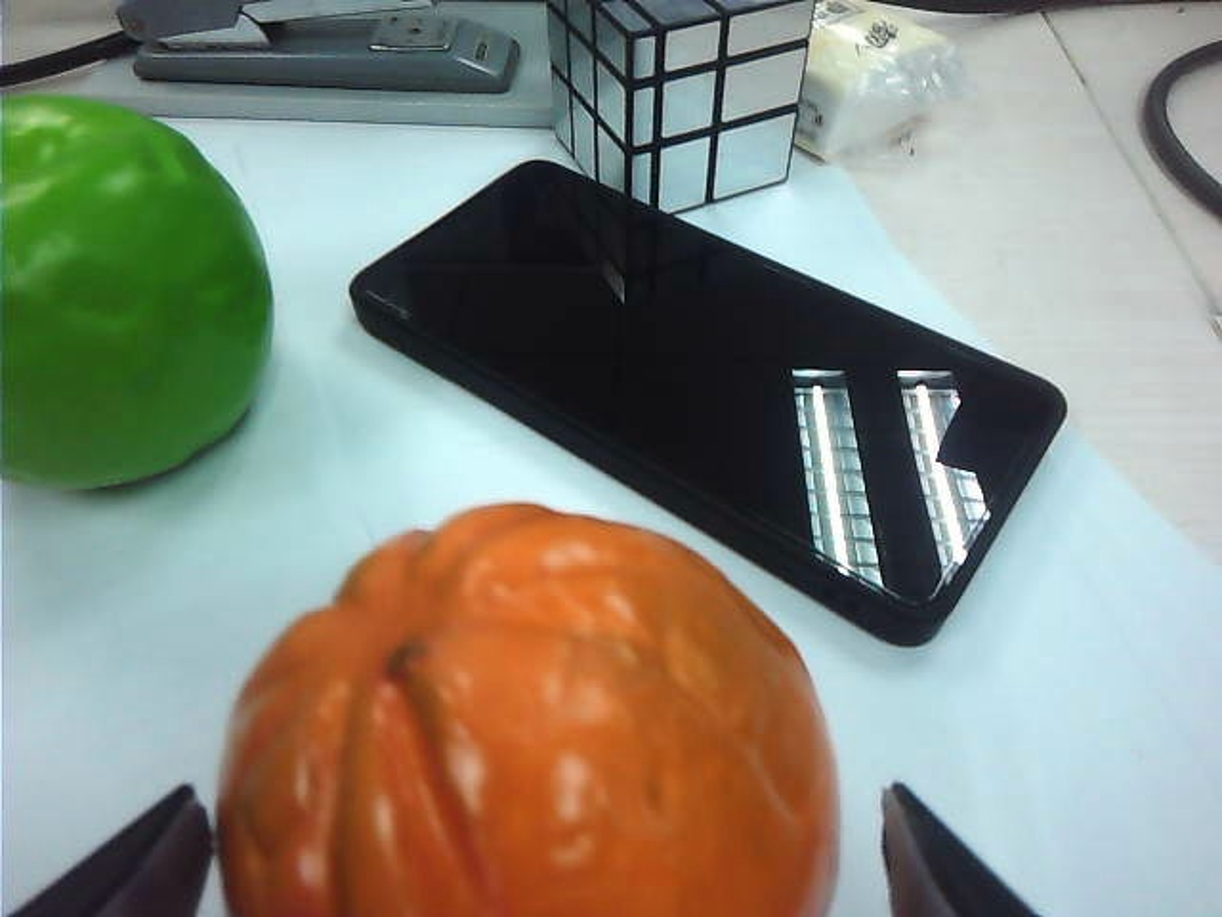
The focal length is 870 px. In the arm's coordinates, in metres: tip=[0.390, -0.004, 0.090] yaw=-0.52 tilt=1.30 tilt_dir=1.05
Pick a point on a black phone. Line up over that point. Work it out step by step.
Black phone: at (860, 449)
Where the gripper would land: (541, 793)
Offset right in the picture: about 0.058 m
Offset up in the picture: about 0.094 m
Picture right, in the arm's axes = (cos(yaw), sin(yaw)) = (cos(-0.52), sin(-0.52)) = (0.868, -0.497)
Picture up, in the arm's axes = (-sin(yaw), cos(yaw)) = (0.497, 0.868)
Move = offset right * picture right + offset up * picture up = 0.058 * (0.868, -0.497) + 0.094 * (0.497, 0.868) = (0.097, 0.053) m
Goal = tip + move = (0.390, -0.004) + (0.097, 0.053) = (0.487, 0.049) m
Length of the move = sqrt(0.097^2 + 0.053^2) = 0.111 m
Already lined up (within 0.02 m)? 0.111 >= 0.02, so no
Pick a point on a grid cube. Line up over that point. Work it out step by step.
Grid cube: at (673, 90)
Where the gripper would land: (541, 793)
Offset right in the picture: about 0.019 m
Offset up in the picture: about 0.194 m
Picture right, in the arm's axes = (cos(yaw), sin(yaw)) = (cos(-0.52), sin(-0.52)) = (0.868, -0.497)
Picture up, in the arm's axes = (-sin(yaw), cos(yaw)) = (0.497, 0.868)
Move = offset right * picture right + offset up * picture up = 0.019 * (0.868, -0.497) + 0.194 * (0.497, 0.868) = (0.113, 0.159) m
Goal = tip + move = (0.390, -0.004) + (0.113, 0.159) = (0.503, 0.155) m
Length of the move = sqrt(0.113^2 + 0.159^2) = 0.195 m
Already lined up (within 0.02 m)? 0.195 >= 0.02, so no
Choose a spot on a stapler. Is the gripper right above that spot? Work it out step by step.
Stapler: at (270, 42)
Where the gripper would land: (541, 793)
Offset right in the picture: about -0.120 m
Offset up in the picture: about 0.272 m
Picture right, in the arm's axes = (cos(yaw), sin(yaw)) = (cos(-0.52), sin(-0.52)) = (0.868, -0.497)
Picture up, in the arm's axes = (-sin(yaw), cos(yaw)) = (0.497, 0.868)
Move = offset right * picture right + offset up * picture up = -0.120 * (0.868, -0.497) + 0.272 * (0.497, 0.868) = (0.031, 0.296) m
Goal = tip + move = (0.390, -0.004) + (0.031, 0.296) = (0.421, 0.292) m
Length of the move = sqrt(0.031^2 + 0.296^2) = 0.298 m
Lined up (within 0.02 m)? 0.298 >= 0.02, so no
